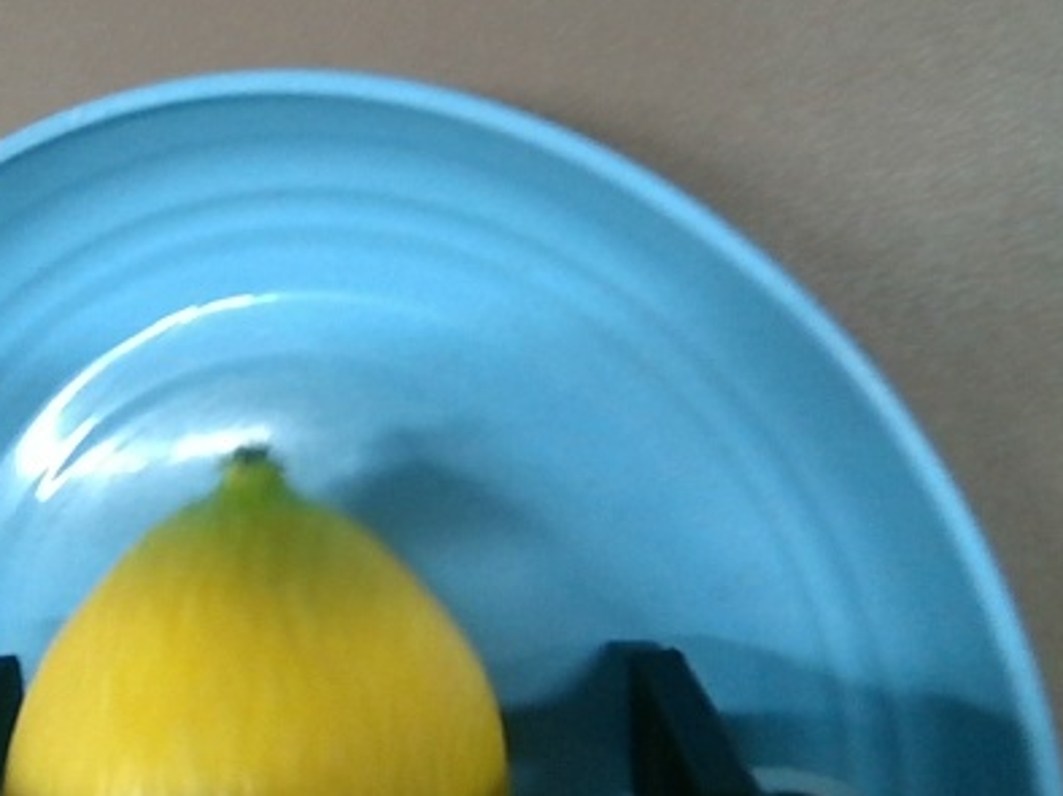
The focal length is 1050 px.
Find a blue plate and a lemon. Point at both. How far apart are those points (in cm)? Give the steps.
Blue plate: at (497, 344), depth ≈ 14.8 cm
Lemon: at (260, 740), depth ≈ 11.0 cm
Offset across the image ≈ 4.9 cm
Depth offset = 14.8 − 11.0 = 3.8 cm
Distance = √(offset across the image² + depth offset²) = √(4.9² + 3.8²) = 6.2 cm
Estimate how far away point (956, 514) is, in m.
0.12
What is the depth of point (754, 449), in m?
0.14
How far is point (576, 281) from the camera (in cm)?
14.3
